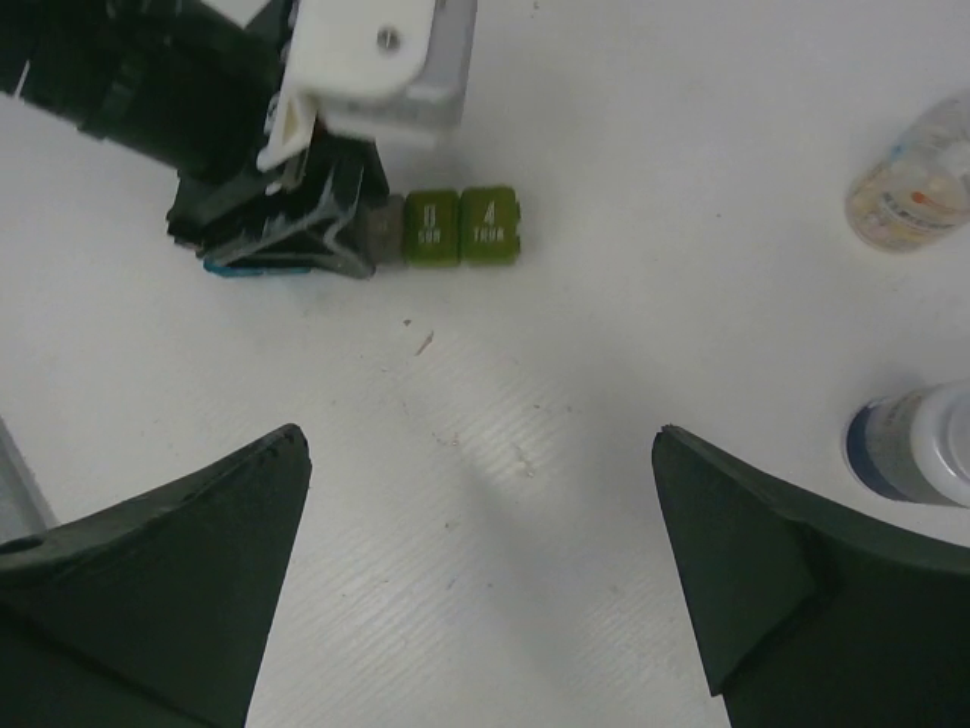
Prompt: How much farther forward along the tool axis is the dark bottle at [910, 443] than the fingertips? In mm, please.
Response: 43 mm

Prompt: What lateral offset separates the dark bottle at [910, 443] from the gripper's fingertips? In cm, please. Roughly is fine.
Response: right by 17 cm

